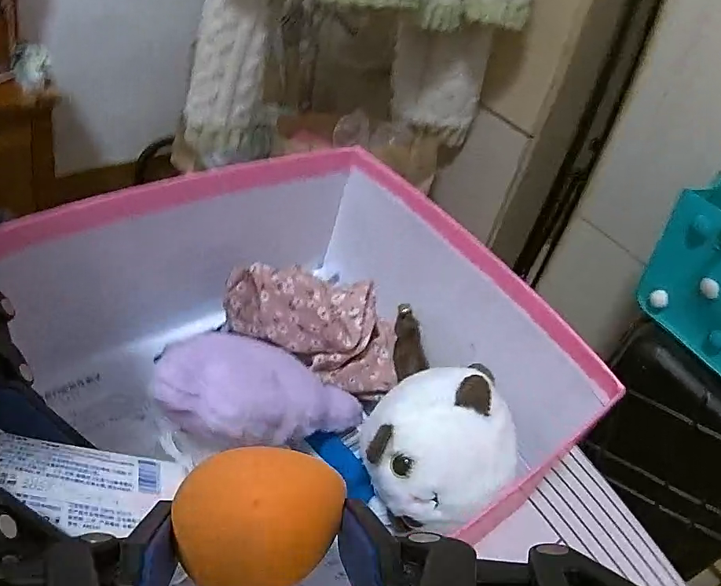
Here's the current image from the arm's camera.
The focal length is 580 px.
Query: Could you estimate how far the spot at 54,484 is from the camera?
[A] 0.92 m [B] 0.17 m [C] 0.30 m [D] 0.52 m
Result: B
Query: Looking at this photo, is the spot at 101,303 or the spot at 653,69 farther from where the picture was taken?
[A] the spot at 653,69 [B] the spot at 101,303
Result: A
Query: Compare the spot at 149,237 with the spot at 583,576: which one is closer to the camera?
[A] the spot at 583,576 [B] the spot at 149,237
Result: A
